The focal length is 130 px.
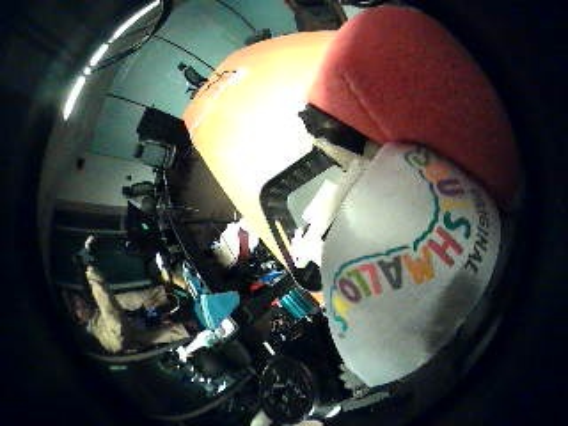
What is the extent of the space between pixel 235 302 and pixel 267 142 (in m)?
0.68

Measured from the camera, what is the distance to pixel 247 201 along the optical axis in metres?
0.55

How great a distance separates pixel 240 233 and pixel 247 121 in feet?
2.74

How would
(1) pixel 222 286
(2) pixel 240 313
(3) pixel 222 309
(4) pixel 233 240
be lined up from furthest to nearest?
(4) pixel 233 240, (1) pixel 222 286, (2) pixel 240 313, (3) pixel 222 309

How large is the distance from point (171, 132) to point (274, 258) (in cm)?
348.3

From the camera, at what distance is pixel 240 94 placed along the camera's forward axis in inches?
26.83

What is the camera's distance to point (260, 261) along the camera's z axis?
3.560 ft

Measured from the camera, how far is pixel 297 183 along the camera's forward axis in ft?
1.35

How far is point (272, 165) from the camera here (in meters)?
0.51

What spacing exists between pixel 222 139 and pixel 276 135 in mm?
388

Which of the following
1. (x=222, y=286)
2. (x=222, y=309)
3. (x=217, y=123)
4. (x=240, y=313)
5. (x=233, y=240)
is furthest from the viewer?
(x=233, y=240)

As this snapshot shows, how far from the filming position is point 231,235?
44.52 inches

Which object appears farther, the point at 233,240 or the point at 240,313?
the point at 233,240

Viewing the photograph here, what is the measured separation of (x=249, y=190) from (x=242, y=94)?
0.68 metres

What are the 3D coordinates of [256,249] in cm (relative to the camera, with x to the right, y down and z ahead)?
(-20.5, 34.9, 111.3)

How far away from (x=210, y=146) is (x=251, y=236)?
0.77 meters

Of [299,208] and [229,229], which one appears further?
[229,229]

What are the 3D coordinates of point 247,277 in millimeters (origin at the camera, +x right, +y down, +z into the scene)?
(-293, 619, 1097)

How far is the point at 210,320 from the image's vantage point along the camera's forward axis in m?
0.45

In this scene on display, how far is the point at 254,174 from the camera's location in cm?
54.7

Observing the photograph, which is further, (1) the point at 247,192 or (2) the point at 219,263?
(2) the point at 219,263

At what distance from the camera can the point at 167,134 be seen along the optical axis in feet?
7.07

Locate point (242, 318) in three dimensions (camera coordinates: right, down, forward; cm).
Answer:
(-16.8, 48.8, 47.2)
